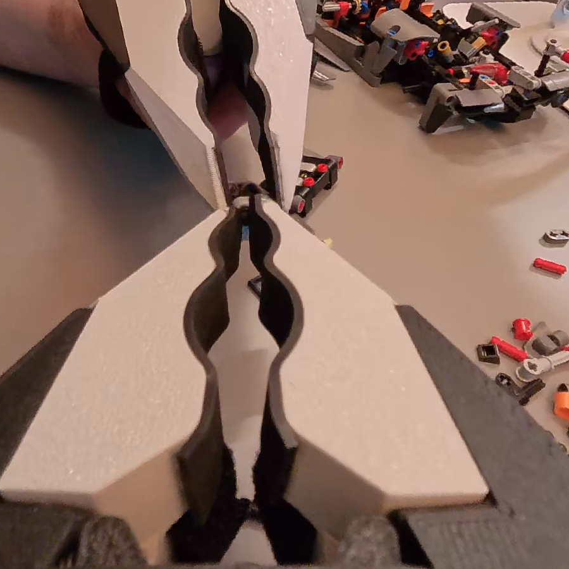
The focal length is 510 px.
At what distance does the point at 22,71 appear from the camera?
0.317 metres

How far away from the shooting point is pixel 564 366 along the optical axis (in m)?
0.244

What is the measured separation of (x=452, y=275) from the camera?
26.9 centimetres

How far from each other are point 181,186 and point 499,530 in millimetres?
242

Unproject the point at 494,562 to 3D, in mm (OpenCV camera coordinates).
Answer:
(23, 31, 61)

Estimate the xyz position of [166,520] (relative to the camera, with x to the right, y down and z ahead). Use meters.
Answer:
(-0.018, 0.034, 0.075)

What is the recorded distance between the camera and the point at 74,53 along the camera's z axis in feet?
0.934

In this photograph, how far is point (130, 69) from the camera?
170 millimetres

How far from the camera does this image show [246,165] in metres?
0.299

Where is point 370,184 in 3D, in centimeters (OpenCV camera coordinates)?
(5.0, -6.2, 30.6)

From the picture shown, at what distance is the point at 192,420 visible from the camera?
2.87 inches

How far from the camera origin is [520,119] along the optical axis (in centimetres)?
35.3

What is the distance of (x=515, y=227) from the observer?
304mm

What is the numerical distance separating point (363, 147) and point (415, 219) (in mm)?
68
